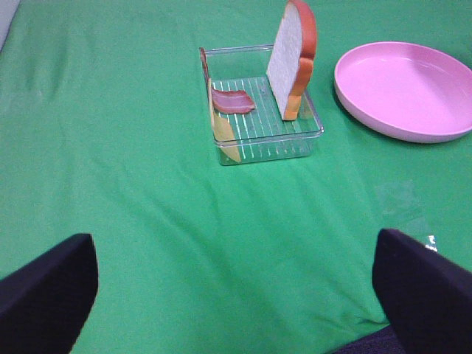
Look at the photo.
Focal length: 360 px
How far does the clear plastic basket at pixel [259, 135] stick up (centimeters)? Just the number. 4.8
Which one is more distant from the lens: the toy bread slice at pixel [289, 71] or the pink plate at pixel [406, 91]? pink plate
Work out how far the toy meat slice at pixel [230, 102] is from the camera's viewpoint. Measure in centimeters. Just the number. 53.4
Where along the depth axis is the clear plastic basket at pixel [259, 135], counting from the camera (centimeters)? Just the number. 49.7
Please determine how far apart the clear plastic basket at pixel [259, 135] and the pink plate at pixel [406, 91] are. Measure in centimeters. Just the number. 24.0
